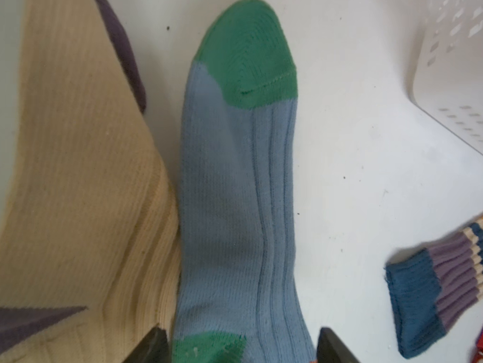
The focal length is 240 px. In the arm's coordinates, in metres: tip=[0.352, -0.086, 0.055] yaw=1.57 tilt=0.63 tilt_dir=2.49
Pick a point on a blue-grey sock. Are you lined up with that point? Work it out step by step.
Blue-grey sock: pixel (234, 199)
Spot straight below the gripper: (210, 299)
Error right in the picture ≈ 0.013 m
Error up in the picture ≈ 0.054 m
Picture right, in the arm's axes = (cos(yaw), sin(yaw)) = (cos(1.57), sin(1.57)) = (0.001, 1.000)
Picture up, in the arm's axes = (-sin(yaw), cos(yaw)) = (-1.000, 0.001)
Move = error right · picture right + error up · picture up = 0.013 · (0.001, 1.000) + 0.054 · (-1.000, 0.001) = (-0.054, 0.013) m
Target = tip + move = (0.352, -0.086) + (-0.054, 0.013) = (0.298, -0.073) m
Length of the move = √((-0.054)² + 0.013²) = 0.056 m
Lined up (within 0.02 m)? 0.056 ≥ 0.02, so no
